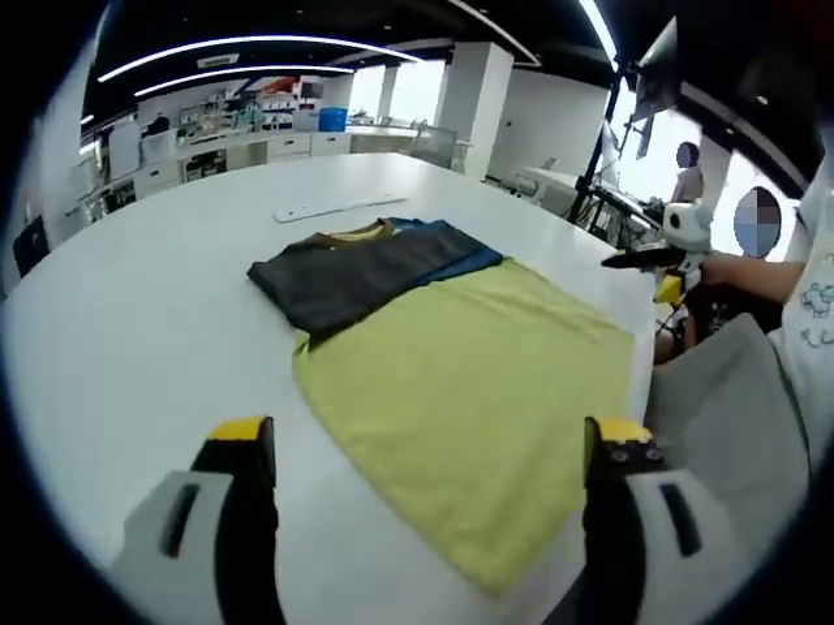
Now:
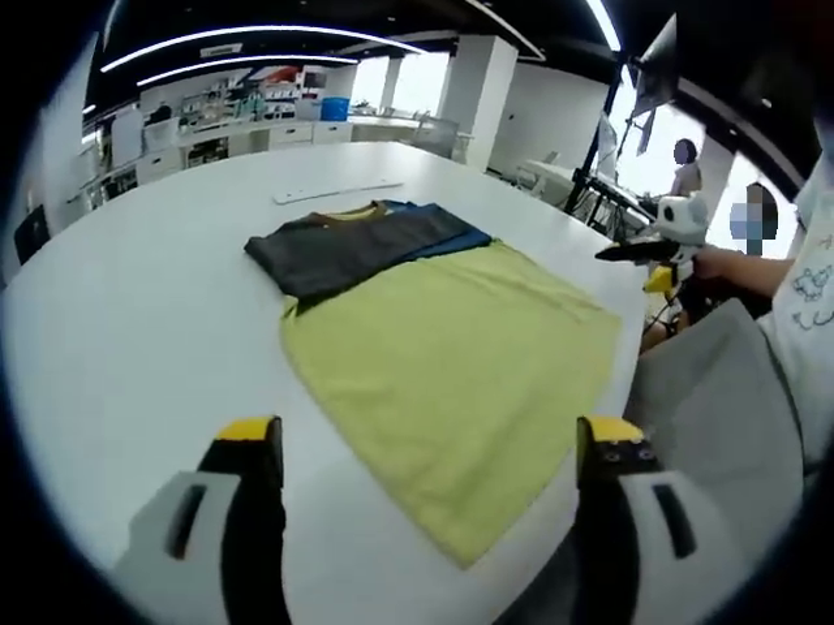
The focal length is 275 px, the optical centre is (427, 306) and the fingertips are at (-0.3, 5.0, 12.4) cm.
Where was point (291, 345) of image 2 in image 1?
[305, 382]
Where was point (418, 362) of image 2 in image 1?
[439, 397]
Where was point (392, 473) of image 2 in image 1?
[421, 515]
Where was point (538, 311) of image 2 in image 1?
[553, 333]
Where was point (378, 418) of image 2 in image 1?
[400, 459]
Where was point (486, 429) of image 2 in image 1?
[510, 462]
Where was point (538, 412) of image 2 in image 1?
[558, 439]
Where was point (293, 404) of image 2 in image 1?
[311, 443]
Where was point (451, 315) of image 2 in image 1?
[469, 344]
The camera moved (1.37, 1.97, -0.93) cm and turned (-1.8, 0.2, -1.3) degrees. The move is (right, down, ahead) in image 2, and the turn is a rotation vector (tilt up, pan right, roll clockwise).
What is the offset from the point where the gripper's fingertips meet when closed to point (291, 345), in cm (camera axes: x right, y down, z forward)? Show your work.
Match in image 1: (305, 382)
Lens distortion: too large to triangulate
Depth by eye ≈ 20.4 cm
Right of the camera ≈ -11.2 cm
Down from the camera ≈ 3.2 cm
From the fingertips = (right, down, depth) - fingertips = (-11.2, 3.2, 20.4) - (-0.3, 5.0, 12.4) = (-10.9, -1.8, 8.0) cm
Between the fingers? no
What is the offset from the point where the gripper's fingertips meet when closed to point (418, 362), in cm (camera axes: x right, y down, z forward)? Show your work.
Match in image 1: (439, 397)
Lens distortion: too large to triangulate
Depth by eye ≈ 21.9 cm
Right of the camera = (x - centre x) · depth / focal length = (418 - 427) · 21.9 / 275 = -0.7 cm
Down from the camera = (y - centre y) · depth / focal length = (362 - 306) · 21.9 / 275 = 4.5 cm
From the fingertips = (right, down, depth) - fingertips = (-0.7, 4.5, 21.9) - (-0.3, 5.0, 12.4) = (-0.4, -0.5, 9.5) cm
Between the fingers? no
